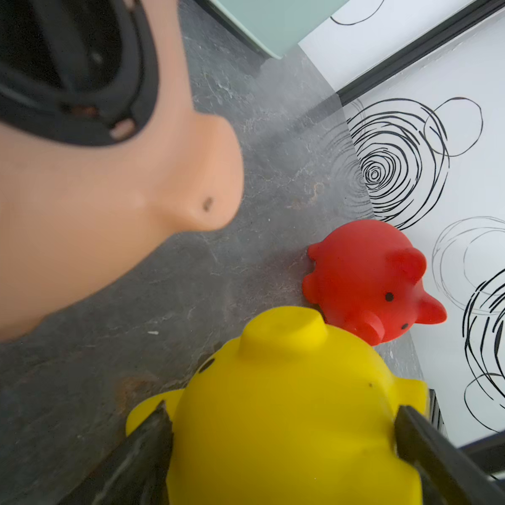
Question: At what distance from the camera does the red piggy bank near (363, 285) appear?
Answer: Approx. 23.7 cm.

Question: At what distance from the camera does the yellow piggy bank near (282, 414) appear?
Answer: Approx. 8.3 cm.

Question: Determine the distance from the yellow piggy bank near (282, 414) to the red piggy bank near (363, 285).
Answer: Approx. 17.0 cm.

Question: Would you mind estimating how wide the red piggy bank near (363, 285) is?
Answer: Approx. 10.3 cm.

